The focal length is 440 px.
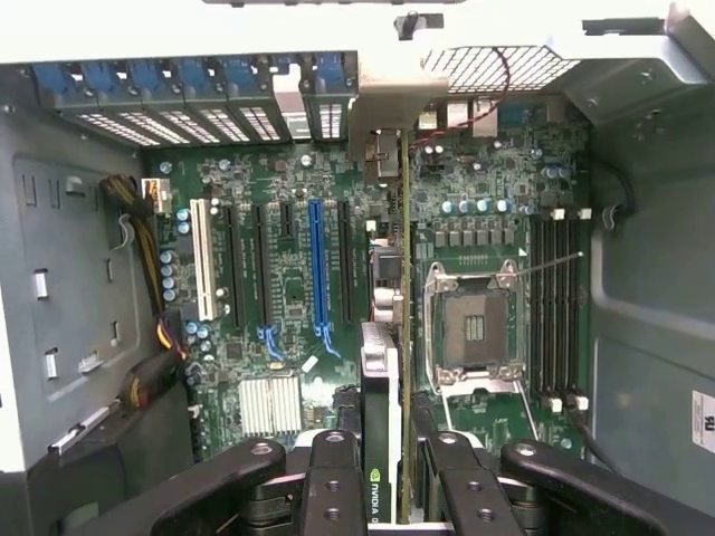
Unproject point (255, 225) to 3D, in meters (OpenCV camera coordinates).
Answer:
(-0.072, -0.035, 0.315)

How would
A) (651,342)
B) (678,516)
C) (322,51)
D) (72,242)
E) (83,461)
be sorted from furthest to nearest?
(651,342), (72,242), (83,461), (322,51), (678,516)

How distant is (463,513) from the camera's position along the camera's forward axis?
76 mm

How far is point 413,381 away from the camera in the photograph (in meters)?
0.334

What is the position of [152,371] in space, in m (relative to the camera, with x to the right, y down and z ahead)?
(-0.122, 0.059, 0.262)

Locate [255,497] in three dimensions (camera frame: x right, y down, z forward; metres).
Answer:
(-0.022, 0.048, 0.094)

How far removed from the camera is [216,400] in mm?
332

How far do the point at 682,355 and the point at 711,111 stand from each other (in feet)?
0.438

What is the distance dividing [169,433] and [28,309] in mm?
124

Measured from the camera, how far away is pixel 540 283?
1.098 ft

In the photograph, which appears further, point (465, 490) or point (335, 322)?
point (335, 322)

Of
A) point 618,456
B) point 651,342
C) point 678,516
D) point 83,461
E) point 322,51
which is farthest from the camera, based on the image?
point 618,456

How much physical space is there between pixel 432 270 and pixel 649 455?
185 mm

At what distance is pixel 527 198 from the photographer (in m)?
0.329

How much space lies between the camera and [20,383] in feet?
0.608

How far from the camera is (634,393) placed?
296mm

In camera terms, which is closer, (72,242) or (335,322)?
(72,242)

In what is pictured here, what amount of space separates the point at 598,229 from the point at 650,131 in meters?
0.084

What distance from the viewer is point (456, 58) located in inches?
8.71

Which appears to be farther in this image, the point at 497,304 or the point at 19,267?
the point at 497,304

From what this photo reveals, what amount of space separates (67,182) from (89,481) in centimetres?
14.9

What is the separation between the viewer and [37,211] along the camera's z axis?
20.1 centimetres

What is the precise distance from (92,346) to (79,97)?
12.9 cm
